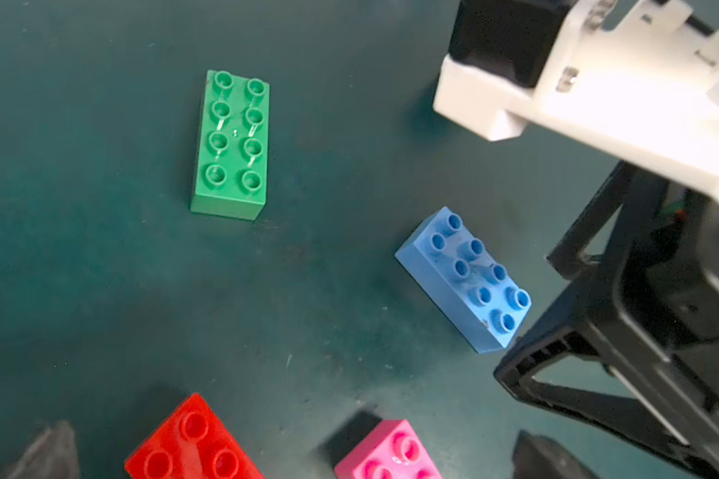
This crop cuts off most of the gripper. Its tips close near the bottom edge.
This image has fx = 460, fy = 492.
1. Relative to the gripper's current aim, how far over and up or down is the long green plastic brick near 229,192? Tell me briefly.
That's 2.8 centimetres left and 0.2 centimetres up.
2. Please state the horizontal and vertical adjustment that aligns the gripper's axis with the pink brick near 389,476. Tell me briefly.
It's 3.6 centimetres right and 7.5 centimetres down.
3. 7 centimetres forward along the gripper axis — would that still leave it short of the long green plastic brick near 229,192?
Yes.
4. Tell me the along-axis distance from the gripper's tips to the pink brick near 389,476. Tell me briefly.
Around 4.9 centimetres forward.
